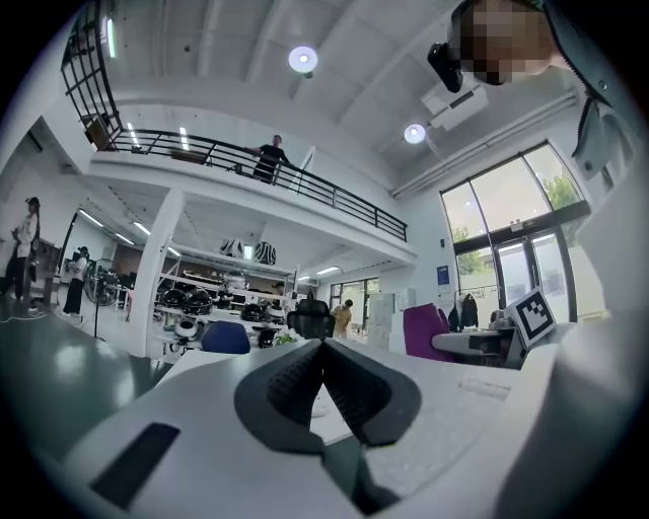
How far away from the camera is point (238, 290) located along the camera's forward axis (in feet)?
6.132

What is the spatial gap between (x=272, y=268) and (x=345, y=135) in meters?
4.346

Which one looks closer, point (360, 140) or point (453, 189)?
point (453, 189)

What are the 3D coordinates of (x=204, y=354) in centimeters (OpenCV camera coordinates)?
(-61.9, 49.3, 61.4)

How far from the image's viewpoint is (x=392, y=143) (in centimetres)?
369.4

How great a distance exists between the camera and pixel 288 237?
357.0 cm

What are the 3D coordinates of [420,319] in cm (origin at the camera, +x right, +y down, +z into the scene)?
(16.8, 10.1, 22.6)

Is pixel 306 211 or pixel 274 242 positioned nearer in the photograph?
pixel 306 211

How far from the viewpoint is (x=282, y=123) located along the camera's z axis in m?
2.967

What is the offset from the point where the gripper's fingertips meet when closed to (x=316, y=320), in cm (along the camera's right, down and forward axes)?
(-6.0, 56.6, 140.9)

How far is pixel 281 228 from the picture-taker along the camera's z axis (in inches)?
114.82

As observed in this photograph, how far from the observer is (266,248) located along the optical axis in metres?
2.222

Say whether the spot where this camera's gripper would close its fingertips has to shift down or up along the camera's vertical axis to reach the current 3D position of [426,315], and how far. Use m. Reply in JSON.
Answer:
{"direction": "down", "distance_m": 0.040}

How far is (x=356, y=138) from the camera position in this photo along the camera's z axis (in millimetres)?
3828

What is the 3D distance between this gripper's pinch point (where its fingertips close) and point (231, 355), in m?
0.920

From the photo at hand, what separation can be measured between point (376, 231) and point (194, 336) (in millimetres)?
3650

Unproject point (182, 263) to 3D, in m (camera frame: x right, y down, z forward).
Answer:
(-5.733, 0.084, 4.997)

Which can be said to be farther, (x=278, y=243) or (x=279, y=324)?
(x=278, y=243)

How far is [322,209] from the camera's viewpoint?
2.560 m

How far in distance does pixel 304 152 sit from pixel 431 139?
366.8 cm

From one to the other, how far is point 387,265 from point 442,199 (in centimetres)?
253.0

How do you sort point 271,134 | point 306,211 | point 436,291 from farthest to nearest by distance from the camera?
point 271,134 > point 436,291 > point 306,211

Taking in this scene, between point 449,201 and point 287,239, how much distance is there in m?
4.542

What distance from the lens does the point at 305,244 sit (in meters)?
3.868

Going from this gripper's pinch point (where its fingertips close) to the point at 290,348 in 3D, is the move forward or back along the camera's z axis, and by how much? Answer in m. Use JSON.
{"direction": "back", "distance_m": 0.020}

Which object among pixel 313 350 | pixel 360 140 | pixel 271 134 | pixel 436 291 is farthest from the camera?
pixel 360 140

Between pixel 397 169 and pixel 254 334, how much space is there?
6243 mm
